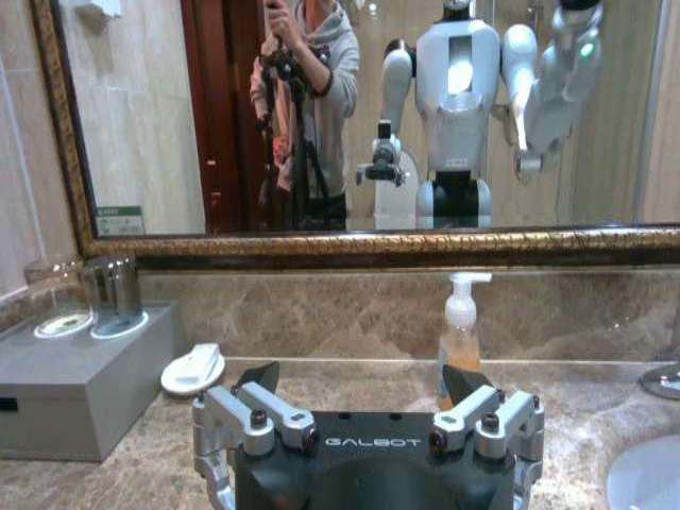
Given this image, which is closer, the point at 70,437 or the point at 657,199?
the point at 70,437

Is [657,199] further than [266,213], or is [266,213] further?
[657,199]

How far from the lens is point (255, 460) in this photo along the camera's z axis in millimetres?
115

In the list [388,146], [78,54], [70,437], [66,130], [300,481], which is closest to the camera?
[300,481]

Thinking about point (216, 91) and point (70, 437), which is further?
point (216, 91)

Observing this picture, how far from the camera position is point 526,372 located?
0.482 m

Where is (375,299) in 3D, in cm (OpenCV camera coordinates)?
(4.6, 4.7, 50.9)

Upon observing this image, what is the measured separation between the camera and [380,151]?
870mm

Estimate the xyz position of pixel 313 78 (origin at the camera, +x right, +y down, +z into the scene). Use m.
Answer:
(-0.106, -0.463, 1.183)

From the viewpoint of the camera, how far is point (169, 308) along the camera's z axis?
52.6cm

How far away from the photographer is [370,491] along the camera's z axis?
0.098m

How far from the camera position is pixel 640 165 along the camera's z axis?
1.706 m

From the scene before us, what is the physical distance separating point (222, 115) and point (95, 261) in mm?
1225

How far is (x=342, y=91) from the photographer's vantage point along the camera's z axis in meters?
1.223

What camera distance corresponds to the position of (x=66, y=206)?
0.538 metres

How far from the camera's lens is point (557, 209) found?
216.9 cm

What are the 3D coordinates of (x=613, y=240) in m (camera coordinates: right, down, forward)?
(0.361, -0.016, 0.457)

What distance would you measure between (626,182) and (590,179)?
0.889 ft

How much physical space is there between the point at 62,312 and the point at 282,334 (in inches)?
13.13

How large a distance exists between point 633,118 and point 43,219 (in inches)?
92.55

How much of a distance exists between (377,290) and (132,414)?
34.9cm

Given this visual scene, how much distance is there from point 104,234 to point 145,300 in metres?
0.099

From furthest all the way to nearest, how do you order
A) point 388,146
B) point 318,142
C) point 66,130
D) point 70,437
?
point 318,142
point 388,146
point 66,130
point 70,437
